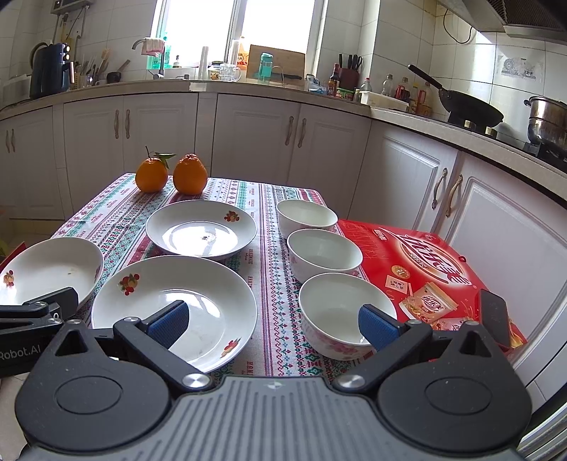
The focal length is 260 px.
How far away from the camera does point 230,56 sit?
1.286 metres

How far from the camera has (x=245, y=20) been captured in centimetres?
126.0

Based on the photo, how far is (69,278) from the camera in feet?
0.933

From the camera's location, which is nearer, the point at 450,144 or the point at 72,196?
the point at 450,144

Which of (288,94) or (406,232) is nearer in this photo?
(406,232)

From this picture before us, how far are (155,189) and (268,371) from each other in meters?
0.488

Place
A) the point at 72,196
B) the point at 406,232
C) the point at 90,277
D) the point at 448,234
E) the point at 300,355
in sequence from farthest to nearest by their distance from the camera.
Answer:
the point at 72,196, the point at 448,234, the point at 406,232, the point at 90,277, the point at 300,355

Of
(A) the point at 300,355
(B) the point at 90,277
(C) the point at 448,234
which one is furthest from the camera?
(C) the point at 448,234

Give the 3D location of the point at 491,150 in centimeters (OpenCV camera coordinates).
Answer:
(55.3, -23.7, 47.0)

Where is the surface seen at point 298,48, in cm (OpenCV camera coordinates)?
(15.8, -130.3, 140.6)

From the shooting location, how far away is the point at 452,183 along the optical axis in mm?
677

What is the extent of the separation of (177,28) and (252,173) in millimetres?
1190

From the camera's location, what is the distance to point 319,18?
1.272m

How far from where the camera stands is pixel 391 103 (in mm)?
1123

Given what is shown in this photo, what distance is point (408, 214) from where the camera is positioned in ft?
2.967

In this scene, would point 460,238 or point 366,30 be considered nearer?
point 460,238

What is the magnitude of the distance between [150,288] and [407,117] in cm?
99.0

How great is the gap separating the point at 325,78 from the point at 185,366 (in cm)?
180.5

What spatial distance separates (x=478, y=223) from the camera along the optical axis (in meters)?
0.579

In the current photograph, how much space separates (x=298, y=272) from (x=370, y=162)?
105.4 centimetres

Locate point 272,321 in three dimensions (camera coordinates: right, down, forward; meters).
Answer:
(-0.003, 0.093, 0.304)

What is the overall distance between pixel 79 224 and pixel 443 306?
68.7cm

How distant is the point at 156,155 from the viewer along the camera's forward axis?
53.7 centimetres
